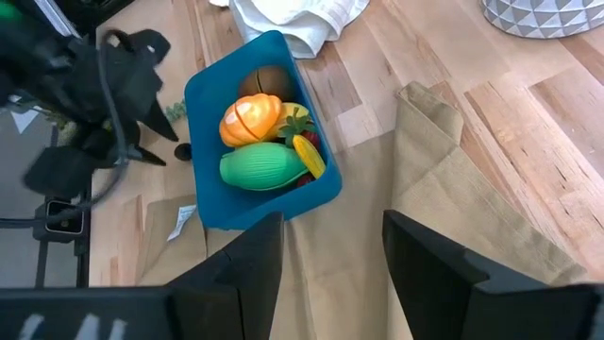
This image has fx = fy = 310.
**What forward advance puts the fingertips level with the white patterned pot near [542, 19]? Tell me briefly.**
The white patterned pot: 19.0 centimeters.

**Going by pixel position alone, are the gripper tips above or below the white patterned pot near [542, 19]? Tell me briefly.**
In the image, the gripper tips are below the white patterned pot near [542, 19].

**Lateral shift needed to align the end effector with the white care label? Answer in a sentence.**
My estimate is 15.5 centimeters left.

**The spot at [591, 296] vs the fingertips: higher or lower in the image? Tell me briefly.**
In the image, the spot at [591, 296] appears lower than the fingertips.

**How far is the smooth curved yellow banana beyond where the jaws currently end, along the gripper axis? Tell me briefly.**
Still 17.3 centimeters.

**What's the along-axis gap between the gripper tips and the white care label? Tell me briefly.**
Close to 22.4 centimeters.

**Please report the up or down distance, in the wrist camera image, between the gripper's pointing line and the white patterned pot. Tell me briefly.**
About 8.5 centimeters up.

